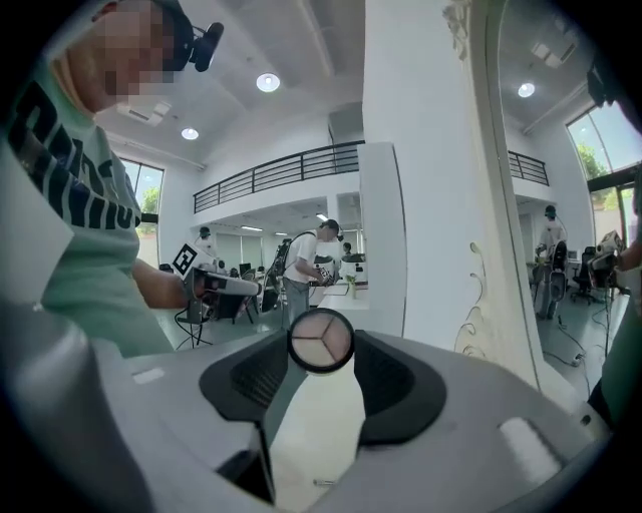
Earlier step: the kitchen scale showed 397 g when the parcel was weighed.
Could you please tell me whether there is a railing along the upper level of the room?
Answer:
Yes, a dark railing runs along the upper level.
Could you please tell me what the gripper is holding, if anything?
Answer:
The gripper is holding a small round object with a dark rim and three sections in pinkish and beige tones.
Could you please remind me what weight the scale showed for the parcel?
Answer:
The scale showed 397 g for the parcel.
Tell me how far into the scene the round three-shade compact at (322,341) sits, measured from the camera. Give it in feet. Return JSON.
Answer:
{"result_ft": 0.3}
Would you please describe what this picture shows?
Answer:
A wrist or gripper camera looks out over a bright, white-walled room with an upper balcony, where a person in a light green shirt stands close by on the left, others work in the background, and a large ornate mirror is on the right.
